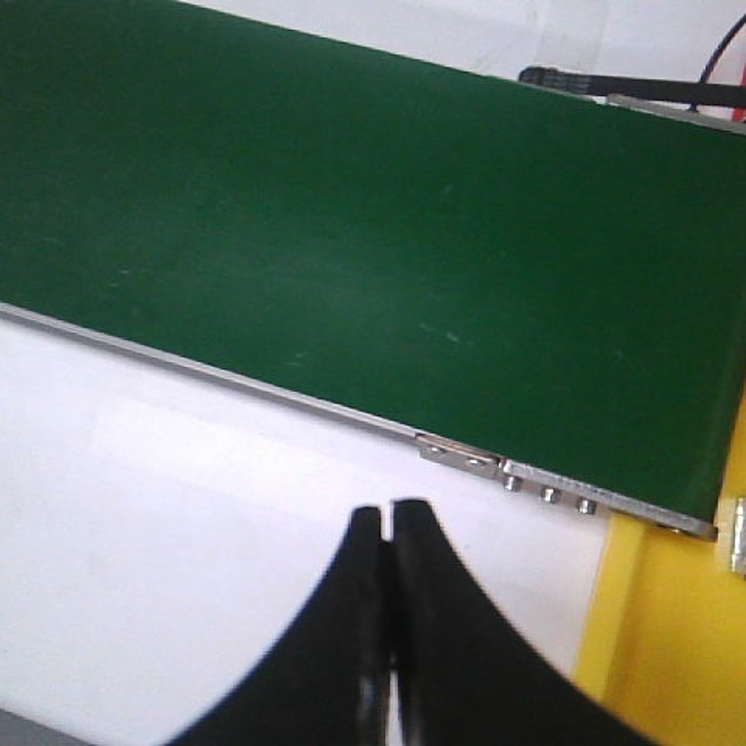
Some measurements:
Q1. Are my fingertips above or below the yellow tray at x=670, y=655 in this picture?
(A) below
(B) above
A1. (B)

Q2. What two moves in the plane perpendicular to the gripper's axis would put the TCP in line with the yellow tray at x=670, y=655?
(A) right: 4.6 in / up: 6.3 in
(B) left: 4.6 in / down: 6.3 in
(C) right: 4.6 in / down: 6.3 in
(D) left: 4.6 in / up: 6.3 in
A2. (C)

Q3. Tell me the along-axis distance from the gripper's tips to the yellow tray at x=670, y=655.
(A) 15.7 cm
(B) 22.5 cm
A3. (A)

